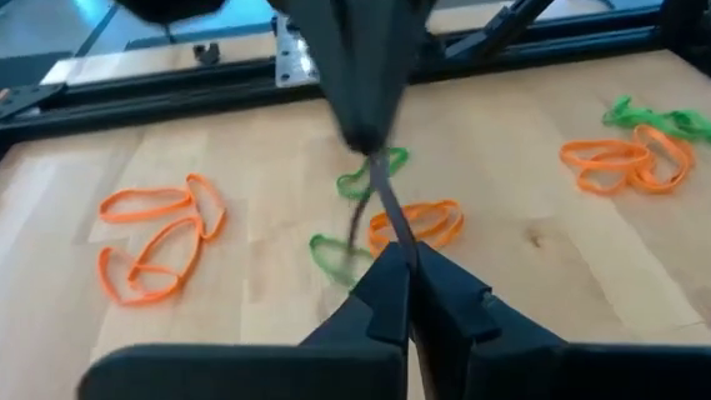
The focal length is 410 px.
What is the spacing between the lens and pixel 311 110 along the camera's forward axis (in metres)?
0.43

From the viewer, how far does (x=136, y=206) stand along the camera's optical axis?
13.95 inches

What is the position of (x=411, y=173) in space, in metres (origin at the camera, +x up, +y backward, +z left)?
(0.023, -0.347, -0.049)

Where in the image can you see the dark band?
(392, 203)

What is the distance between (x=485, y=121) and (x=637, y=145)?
0.13 m

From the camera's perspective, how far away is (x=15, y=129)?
17.01 inches

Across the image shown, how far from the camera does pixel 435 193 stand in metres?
0.33

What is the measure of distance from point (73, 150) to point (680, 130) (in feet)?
1.91

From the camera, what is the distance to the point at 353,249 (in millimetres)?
299

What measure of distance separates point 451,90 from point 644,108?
0.18 m

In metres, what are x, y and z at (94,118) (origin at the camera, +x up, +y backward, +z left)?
(0.087, -0.436, 0.275)

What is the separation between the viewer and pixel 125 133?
435 millimetres

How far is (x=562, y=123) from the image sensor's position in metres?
0.37

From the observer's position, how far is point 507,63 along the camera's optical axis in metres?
0.44

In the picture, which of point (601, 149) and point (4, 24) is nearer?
point (601, 149)

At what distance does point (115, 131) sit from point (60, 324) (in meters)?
0.23
